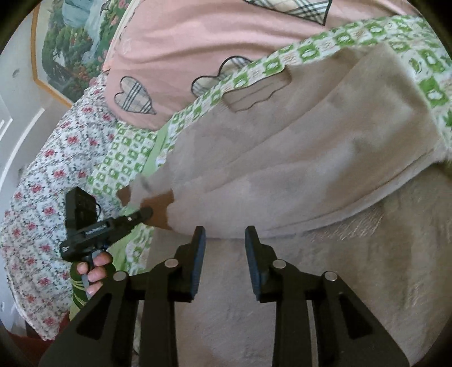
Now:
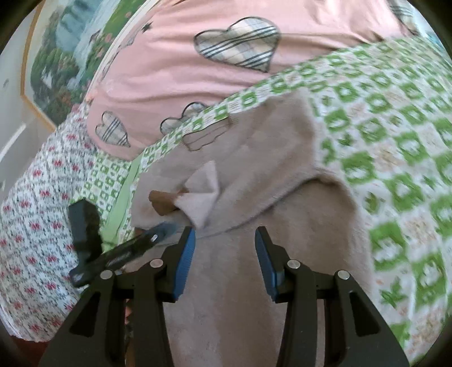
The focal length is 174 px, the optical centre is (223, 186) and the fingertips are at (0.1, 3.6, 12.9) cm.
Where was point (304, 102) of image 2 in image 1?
[396, 58]
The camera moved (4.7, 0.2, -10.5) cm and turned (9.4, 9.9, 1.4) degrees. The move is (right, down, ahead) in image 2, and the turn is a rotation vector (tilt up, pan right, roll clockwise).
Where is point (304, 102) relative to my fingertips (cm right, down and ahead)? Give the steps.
In image 1: (396, 58)
Lens distortion: too large to triangulate
Depth ≈ 24.3 cm
Right of the camera ≈ 13.3 cm
Down from the camera ≈ -14.0 cm
From the fingertips = (right, down, depth) - fingertips = (13.3, -14.0, 24.3) - (0.1, 3.6, 12.9) = (13.2, -17.6, 11.4) cm
Between the fingers? no
